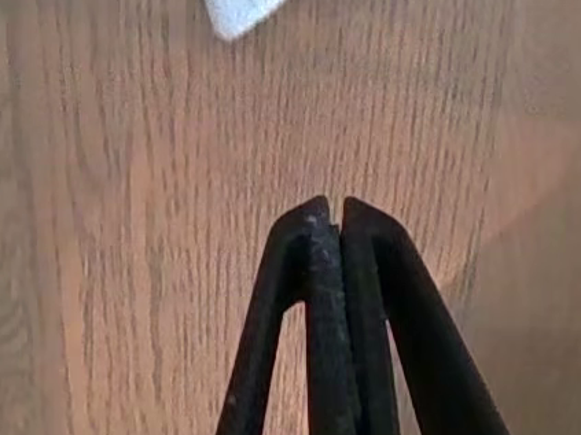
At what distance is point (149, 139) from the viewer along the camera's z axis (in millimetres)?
477

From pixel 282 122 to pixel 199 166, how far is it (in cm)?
5.0

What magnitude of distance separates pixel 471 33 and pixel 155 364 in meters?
0.254

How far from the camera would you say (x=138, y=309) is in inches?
20.05

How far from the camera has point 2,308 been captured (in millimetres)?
504

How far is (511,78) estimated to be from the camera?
0.472m

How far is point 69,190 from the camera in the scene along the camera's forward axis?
1.586 ft

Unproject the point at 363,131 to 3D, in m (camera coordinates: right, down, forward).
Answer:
(0.037, -0.044, 0.480)

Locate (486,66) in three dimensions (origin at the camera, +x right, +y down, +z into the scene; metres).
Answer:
(0.100, -0.076, 0.470)

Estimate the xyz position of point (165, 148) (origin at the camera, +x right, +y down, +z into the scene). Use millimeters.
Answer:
(-67, -35, 479)

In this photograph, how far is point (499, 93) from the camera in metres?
0.475

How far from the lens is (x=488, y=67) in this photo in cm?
47.0

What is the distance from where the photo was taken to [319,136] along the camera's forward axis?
18.87 inches

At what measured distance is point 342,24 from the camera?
0.461 m
